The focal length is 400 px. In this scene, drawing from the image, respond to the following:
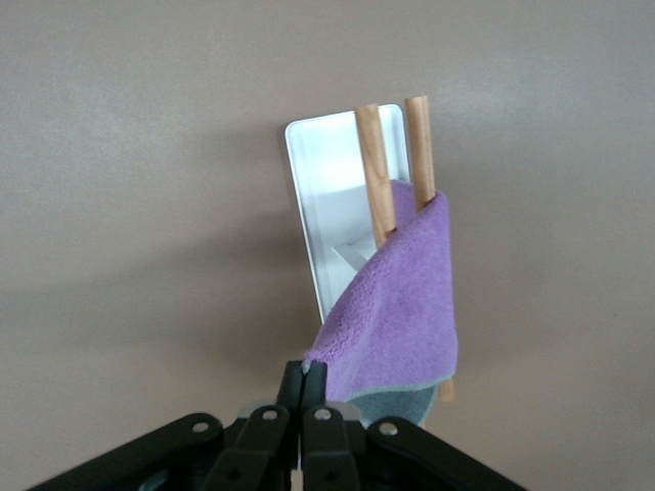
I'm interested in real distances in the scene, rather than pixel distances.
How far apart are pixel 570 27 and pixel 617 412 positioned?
1.610 feet

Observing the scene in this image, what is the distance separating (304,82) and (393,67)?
0.267 ft

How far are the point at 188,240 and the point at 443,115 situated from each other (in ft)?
0.857

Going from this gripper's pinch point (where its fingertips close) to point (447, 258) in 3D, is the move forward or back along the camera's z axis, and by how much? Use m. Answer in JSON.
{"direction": "forward", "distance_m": 0.102}

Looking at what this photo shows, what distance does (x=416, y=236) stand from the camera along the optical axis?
242 millimetres

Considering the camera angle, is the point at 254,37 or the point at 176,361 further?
the point at 176,361

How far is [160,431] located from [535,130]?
16.52 inches

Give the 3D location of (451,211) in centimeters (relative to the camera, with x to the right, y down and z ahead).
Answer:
(12.2, -3.9, 40.0)

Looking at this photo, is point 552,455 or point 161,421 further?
point 552,455

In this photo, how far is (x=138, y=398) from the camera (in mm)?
378

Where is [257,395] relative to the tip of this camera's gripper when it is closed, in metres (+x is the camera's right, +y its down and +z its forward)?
(-0.065, 0.087, 0.242)

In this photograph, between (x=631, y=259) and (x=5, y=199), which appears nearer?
(x=5, y=199)

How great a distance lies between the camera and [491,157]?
39.3 centimetres

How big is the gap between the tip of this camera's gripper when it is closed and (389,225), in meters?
0.122

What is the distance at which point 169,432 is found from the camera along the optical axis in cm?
10.7

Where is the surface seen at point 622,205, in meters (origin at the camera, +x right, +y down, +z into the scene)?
(0.330, -0.051, 0.444)

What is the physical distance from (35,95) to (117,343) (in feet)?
0.699

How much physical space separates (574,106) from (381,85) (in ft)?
0.683

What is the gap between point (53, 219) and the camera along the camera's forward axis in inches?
12.64

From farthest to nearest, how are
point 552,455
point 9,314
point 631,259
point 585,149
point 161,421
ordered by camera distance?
point 552,455
point 631,259
point 585,149
point 161,421
point 9,314

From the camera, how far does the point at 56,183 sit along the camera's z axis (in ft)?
1.033

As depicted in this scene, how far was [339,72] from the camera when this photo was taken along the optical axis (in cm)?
34.1

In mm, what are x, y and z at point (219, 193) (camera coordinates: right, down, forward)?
(-97, -49, 345)

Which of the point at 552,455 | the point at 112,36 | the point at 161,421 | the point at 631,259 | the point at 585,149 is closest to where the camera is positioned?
the point at 112,36

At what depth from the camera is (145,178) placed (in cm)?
32.9

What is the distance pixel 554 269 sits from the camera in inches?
17.61

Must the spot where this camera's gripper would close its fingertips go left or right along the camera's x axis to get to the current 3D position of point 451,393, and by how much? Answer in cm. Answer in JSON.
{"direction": "right", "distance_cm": 11.0}
